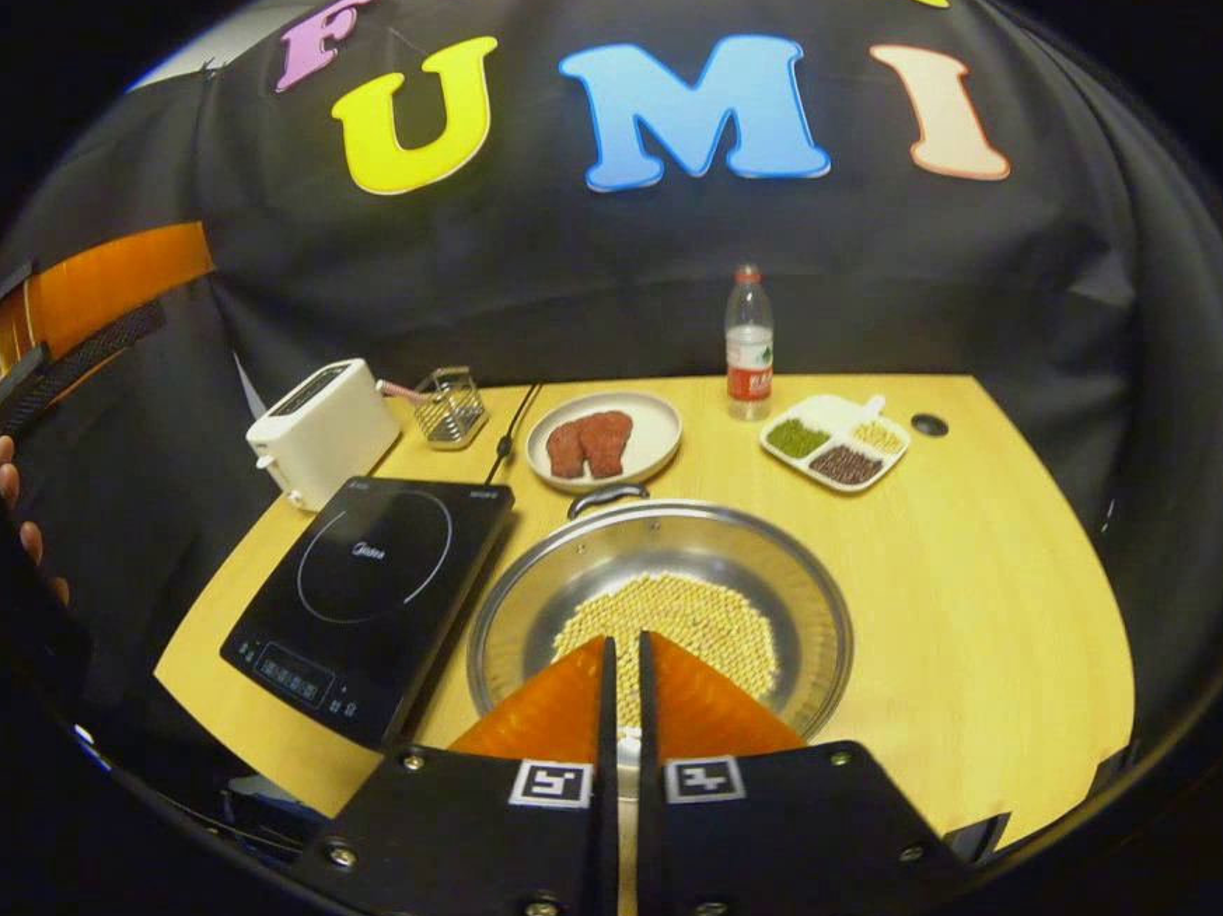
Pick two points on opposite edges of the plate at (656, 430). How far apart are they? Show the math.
Real size ≈ 21.6 cm
Opposite edges: (525, 455), (682, 424)
Apparent size = √((682 - 525)² + (455 - 424)²) = 160 px
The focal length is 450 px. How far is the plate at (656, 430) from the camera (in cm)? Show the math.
Distance from the camera = focal length · real size / apparent size = 450 · 21.6 / 160 = 60.8 cm
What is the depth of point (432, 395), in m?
0.644
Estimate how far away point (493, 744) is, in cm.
7.7
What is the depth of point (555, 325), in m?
0.702
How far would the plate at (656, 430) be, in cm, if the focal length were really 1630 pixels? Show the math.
Distance from the camera = focal length · real size / apparent size = 1630 · 21.6 / 160 = 220.1 cm
